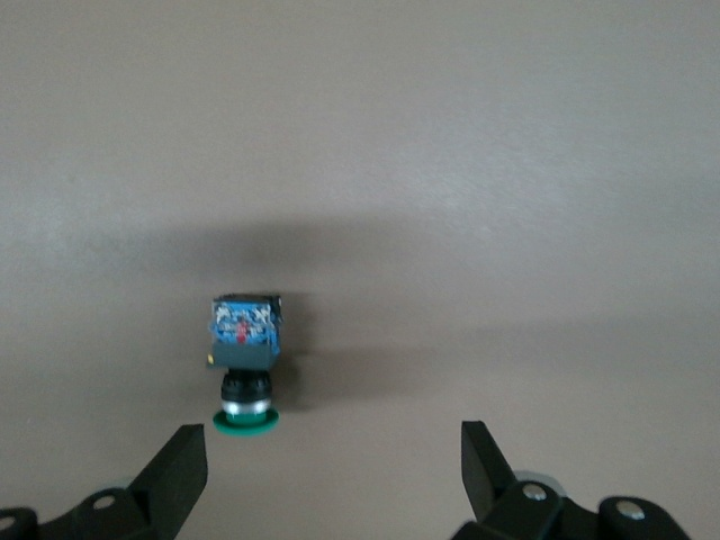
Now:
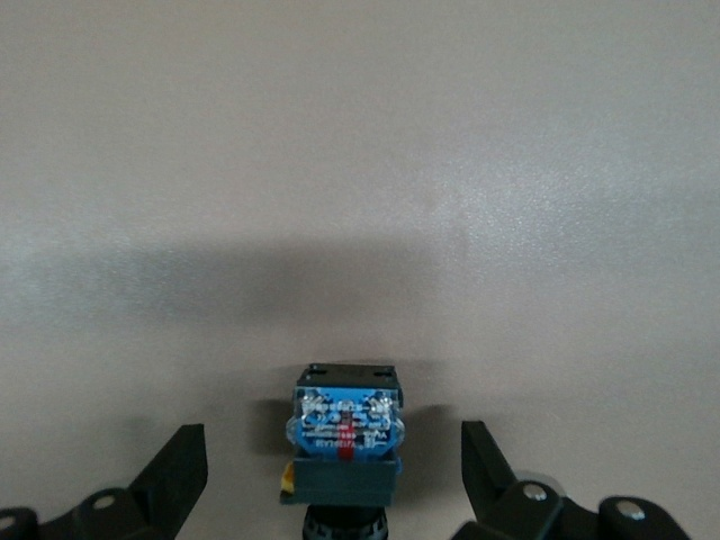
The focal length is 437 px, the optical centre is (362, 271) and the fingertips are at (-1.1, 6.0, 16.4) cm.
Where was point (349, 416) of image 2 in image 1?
[242, 319]
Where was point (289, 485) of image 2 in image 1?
[211, 359]
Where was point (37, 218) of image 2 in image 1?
[63, 202]
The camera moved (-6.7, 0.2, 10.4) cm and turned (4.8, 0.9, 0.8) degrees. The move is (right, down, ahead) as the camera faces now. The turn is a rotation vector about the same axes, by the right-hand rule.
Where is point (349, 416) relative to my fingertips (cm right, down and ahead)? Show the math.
Same point in image 1: (242, 319)
Lens distortion: small
Without the rotation = (242, 319) rotated by (-4.8, -0.9, -0.8) degrees = (234, 359)
Shift in x = 234 - 349 = -115 px
Pixels from centre = 234 - 362 = -128 px
Depth = (focal length × move right - pixels from centre × move ahead) / shift = (437 × (-6.7) - (-128) × 10.4) / (-115) = (-2927.9 - (-1331.2)) / (-115) = -1596.7 / (-115) = 13.9 cm
Right of the camera = (x - centre x) × depth / focal length = (349 - 362) × 13.9 / 437 = -0.4 cm
Down from the camera = (y - centre y) × depth / focal length = (416 - 271) × 13.9 / 437 = 4.6 cm
Offset = (right, down, depth) - fingertips = (-0.4, 4.6, 13.9) - (-1.1, 6.0, 16.4) = (0.7, -1.4, -2.5) cm
Between the fingers? maybe
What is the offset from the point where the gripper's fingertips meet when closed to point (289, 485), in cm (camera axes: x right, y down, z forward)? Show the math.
Same point in image 1: (211, 359)
Lens distortion: small
Without the rotation = (211, 359) rotated by (-4.8, -0.9, -0.8) degrees = (202, 401)
Shift in x = 202 - 289 = -87 px
Pixels from centre = 202 - 362 = -160 px
Depth = (focal length × move right - pixels from centre × move ahead) / shift = (437 × (-6.7) - (-160) × 10.4) / (-87) = (-2927.9 - (-1664)) / (-87) = -1263.9 / (-87) = 14.5 cm
Right of the camera = (x - centre x) × depth / focal length = (289 - 362) × 14.5 / 437 = -2.4 cm
Down from the camera = (y - centre y) × depth / focal length = (485 - 271) × 14.5 / 437 = 7.1 cm
Offset = (right, down, depth) - fingertips = (-2.4, 7.1, 14.5) - (-1.1, 6.0, 16.4) = (-1.3, 1.1, -1.9) cm
Between the fingers? yes
